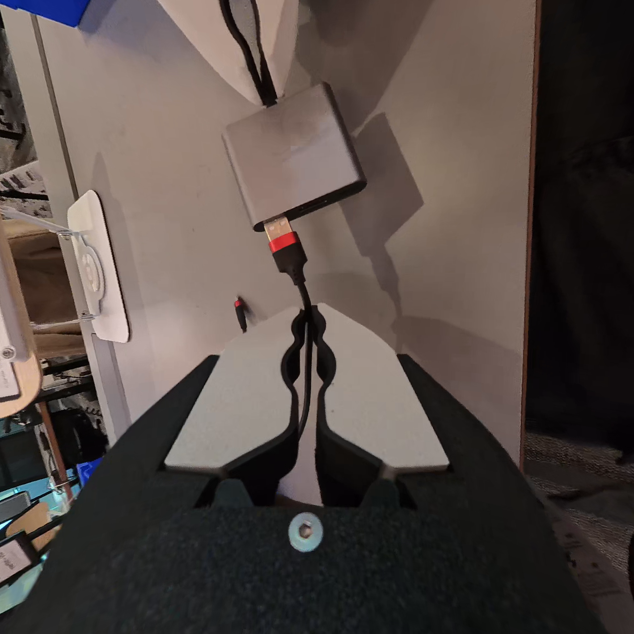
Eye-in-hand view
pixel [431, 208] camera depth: 0.15 metres
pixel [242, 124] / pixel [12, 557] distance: 1.34 metres
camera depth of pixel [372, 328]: 0.19 metres
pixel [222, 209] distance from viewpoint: 0.26 metres
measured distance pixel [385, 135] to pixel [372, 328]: 0.11 metres
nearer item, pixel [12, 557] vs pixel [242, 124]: pixel [242, 124]
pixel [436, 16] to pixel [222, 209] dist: 0.18 metres
